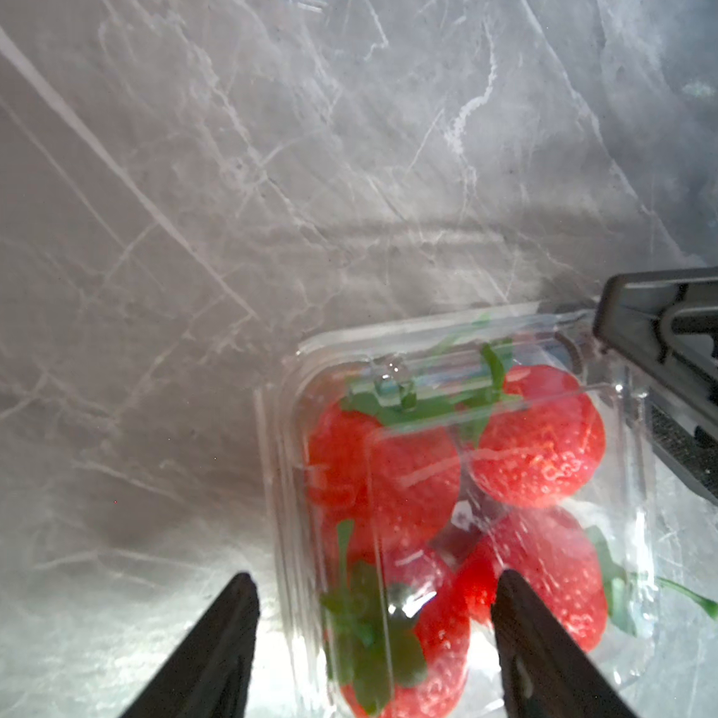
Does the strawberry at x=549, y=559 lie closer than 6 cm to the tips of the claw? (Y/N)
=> Y
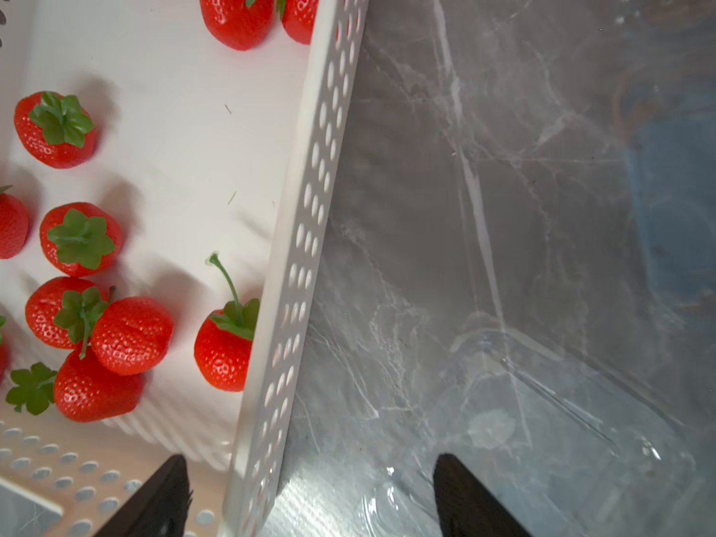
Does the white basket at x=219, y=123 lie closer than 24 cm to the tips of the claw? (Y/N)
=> Y
